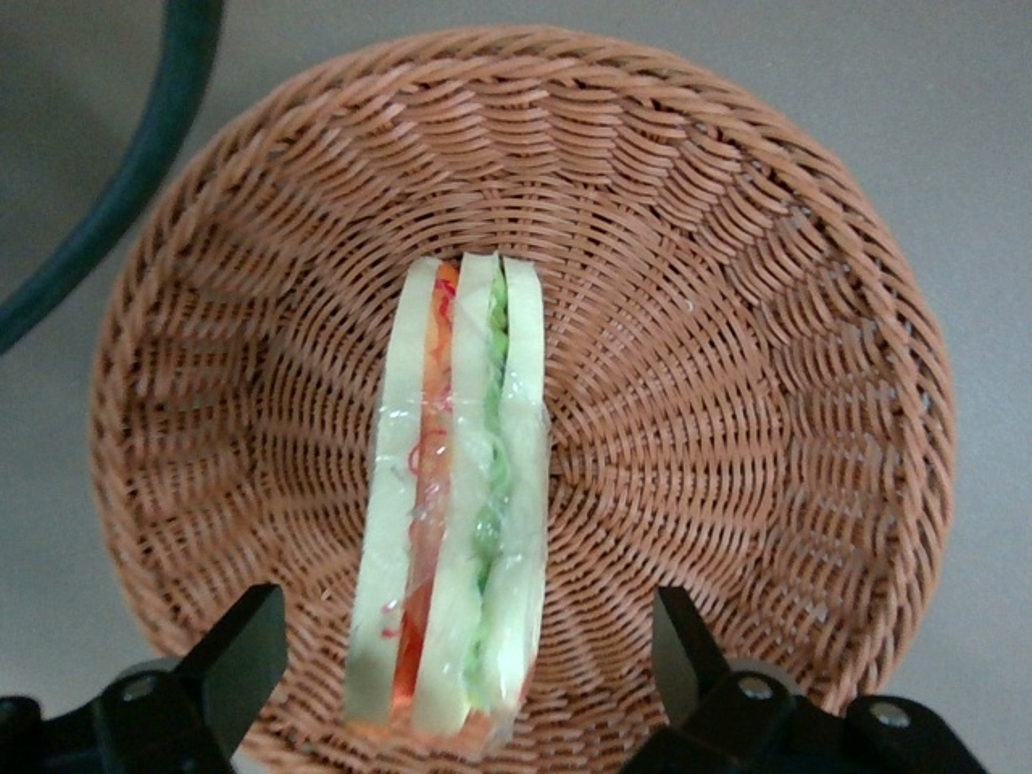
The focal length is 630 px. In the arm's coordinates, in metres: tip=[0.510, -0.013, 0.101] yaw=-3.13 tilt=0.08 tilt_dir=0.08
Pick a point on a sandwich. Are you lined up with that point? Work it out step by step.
Sandwich: at (461, 516)
Where the gripper would land: (474, 595)
Offset right in the picture ≈ -0.003 m
Offset up in the picture ≈ 0.020 m
Picture right, in the arm's axes = (cos(yaw), sin(yaw)) = (cos(-3.13), sin(-3.13)) = (-1.000, -0.012)
Picture up, in the arm's axes = (-sin(yaw), cos(yaw)) = (0.012, -1.000)
Move = offset right · picture right + offset up · picture up = -0.003 · (-1.000, -0.012) + 0.020 · (0.012, -1.000) = (0.003, -0.020) m
Goal = tip + move = (0.510, -0.013) + (0.003, -0.020) = (0.513, -0.033) m
Length of the move = √(0.003² + (-0.020)²) = 0.02022 m
Lined up (within 0.02 m)? 0.02022 ≥ 0.02, so no
